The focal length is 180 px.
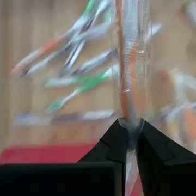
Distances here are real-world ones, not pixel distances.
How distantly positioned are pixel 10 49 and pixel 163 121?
333 mm

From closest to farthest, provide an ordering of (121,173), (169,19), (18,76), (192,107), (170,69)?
(121,173) < (192,107) < (170,69) < (169,19) < (18,76)

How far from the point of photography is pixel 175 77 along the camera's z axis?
29.1 cm

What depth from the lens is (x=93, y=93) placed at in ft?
1.039

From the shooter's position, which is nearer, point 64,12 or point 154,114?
point 154,114

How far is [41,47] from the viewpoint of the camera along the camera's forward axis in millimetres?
364

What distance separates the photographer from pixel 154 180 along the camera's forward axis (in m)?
0.065

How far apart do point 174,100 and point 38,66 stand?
259mm

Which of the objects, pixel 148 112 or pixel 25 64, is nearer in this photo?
pixel 148 112

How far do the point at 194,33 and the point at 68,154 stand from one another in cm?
30.6

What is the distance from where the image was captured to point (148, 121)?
0.931 ft

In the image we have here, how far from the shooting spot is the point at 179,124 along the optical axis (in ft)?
0.880

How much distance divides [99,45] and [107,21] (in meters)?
0.049

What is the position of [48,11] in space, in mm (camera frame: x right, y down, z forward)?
(-104, -184, 387)

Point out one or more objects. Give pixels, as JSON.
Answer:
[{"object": "orange accent", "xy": [129, 60]}]

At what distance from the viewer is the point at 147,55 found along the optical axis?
0.312m

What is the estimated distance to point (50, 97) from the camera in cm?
33.2

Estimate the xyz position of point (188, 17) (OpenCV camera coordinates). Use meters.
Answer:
(0.170, -0.152, 0.313)
